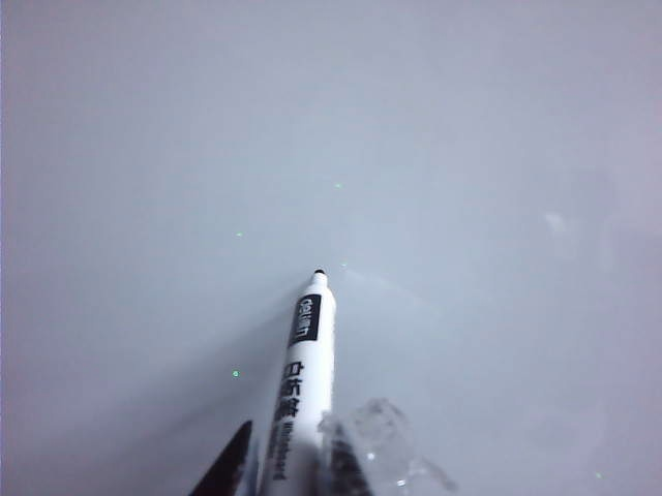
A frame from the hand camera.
The estimated depth of the spot at pixel (245,283) from the camera is 21 cm.
The estimated depth of the spot at pixel (150,122) from the camera is 20 cm.
Looking at the spot at pixel (360,475) and the spot at pixel (186,257), the one further back is the spot at pixel (186,257).
Relative to the camera, the spot at pixel (261,175) sits at a depth of 20 cm.
The distance between the lens and the spot at pixel (311,121) is 20 cm.
The estimated depth of the spot at pixel (110,174) from the camera is 21 cm.
Measured in 3D, the distance from the spot at pixel (110,174) to the spot at pixel (150,122) is 3 cm.
